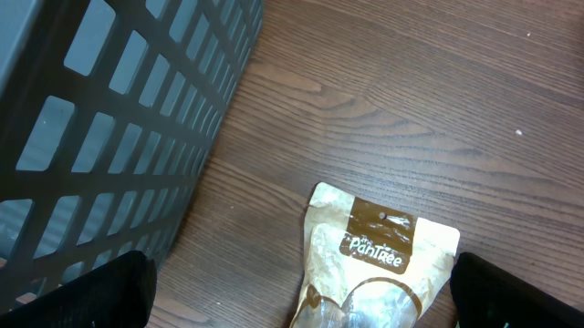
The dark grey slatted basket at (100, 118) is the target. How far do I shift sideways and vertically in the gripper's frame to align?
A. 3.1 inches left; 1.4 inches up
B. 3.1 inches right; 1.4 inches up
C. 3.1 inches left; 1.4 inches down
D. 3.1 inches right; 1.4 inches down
A
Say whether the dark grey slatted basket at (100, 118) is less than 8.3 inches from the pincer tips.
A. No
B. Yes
B
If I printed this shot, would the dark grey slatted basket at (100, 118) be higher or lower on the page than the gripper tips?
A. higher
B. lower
A
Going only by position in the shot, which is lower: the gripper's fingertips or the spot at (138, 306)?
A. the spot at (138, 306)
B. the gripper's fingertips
A
